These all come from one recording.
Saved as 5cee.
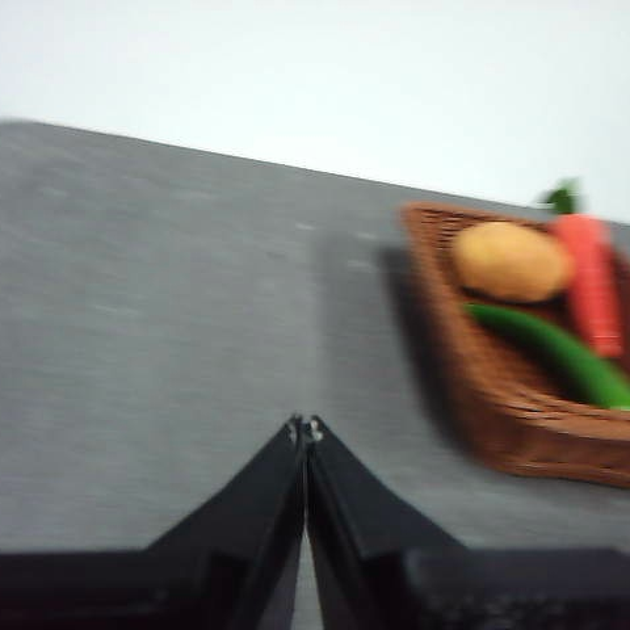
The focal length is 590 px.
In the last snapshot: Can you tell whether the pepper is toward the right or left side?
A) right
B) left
A
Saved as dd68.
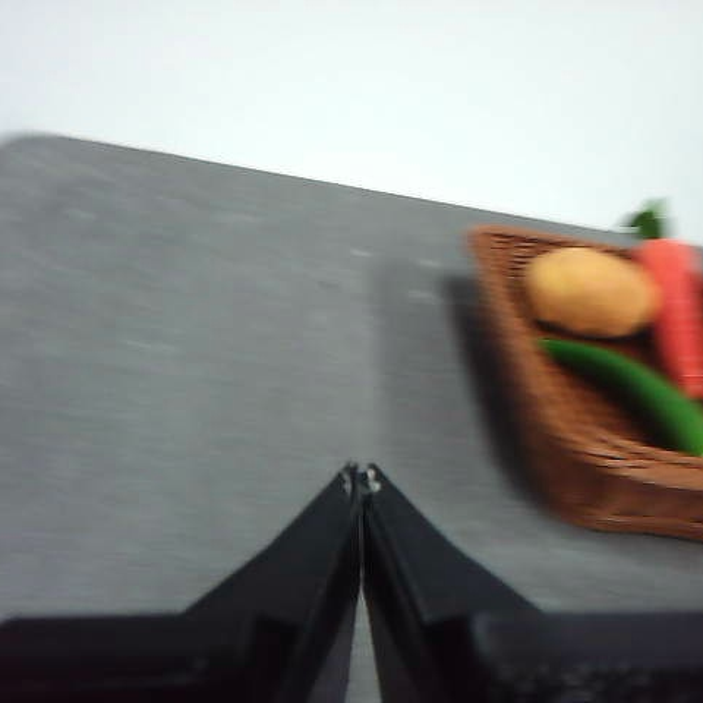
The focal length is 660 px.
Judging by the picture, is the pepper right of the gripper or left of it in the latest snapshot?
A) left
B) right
B
